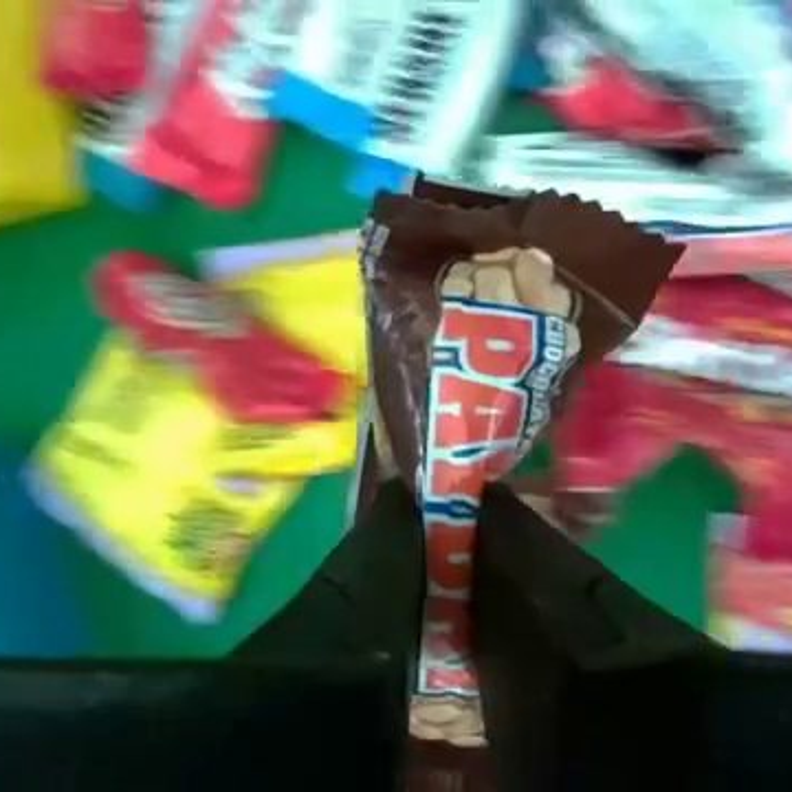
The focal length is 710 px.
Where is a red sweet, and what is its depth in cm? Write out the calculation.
Pixel: (188, 320)
Edges: (196, 370), (244, 304)
Size in pixels = √((244 - 196)² + (370 - 304)²) = 82 px
True size ≈ 2.4 cm
Depth = focal length · true size / size in pixels = 710 · 2.4 / 82 = 20.8 cm
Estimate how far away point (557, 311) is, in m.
0.096
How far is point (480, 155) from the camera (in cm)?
19.4
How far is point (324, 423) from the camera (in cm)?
19.8
